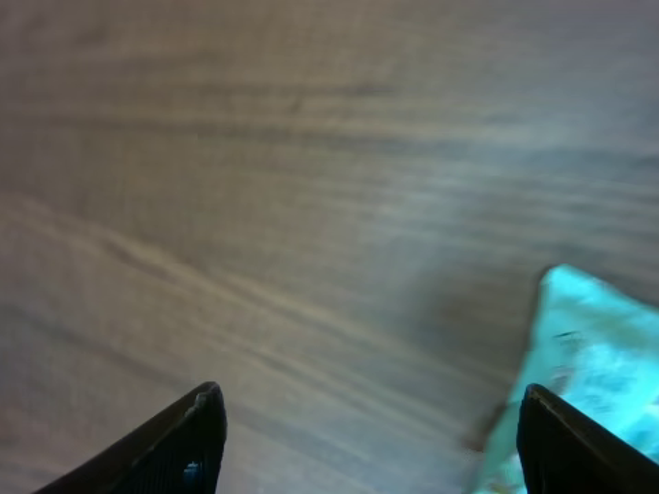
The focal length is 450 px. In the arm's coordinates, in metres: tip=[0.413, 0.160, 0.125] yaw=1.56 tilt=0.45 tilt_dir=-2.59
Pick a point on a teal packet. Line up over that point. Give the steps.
Teal packet: pixel (618, 357)
Where the gripper would land: (436, 301)
Gap right in the picture ≈ 0.077 m
Gap up in the picture ≈ -0.015 m
Picture right, in the arm's axes = (cos(yaw), sin(yaw)) = (cos(1.56), sin(1.56)) = (0.011, 1.000)
Picture up, in the arm's axes = (-sin(yaw), cos(yaw)) = (-1.000, 0.011)
Move = gap right · picture right + gap up · picture up = 0.077 · (0.011, 1.000) + (-0.015) · (-1.000, 0.011) = (0.016, 0.077) m
Goal = tip + move = (0.413, 0.160) + (0.016, 0.077) = (0.429, 0.237) m
Length of the move = √(0.016² + 0.077²) = 0.079 m
Lined up already (within 0.02 m)? 0.079 ≥ 0.02, so no
